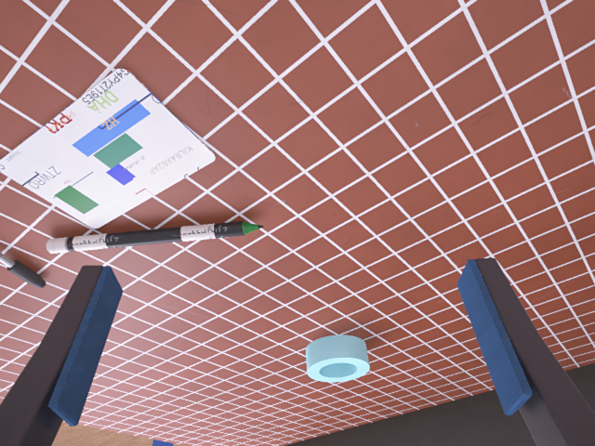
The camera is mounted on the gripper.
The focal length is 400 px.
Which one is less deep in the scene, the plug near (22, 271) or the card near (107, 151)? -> The card.
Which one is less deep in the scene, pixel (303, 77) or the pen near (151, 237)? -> Pixel (303, 77).
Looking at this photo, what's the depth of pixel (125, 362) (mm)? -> 348 millimeters.
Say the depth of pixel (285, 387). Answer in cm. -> 41 centimeters.
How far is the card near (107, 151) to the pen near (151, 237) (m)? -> 0.05 meters.
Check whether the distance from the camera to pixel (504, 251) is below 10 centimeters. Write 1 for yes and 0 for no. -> 0
